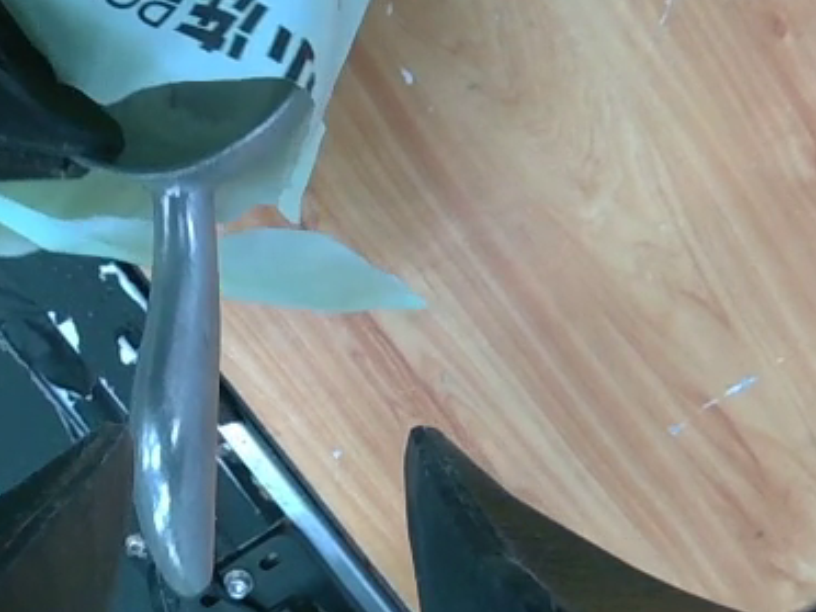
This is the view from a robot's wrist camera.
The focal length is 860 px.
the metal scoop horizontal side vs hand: left
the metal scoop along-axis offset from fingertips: 0.08 meters
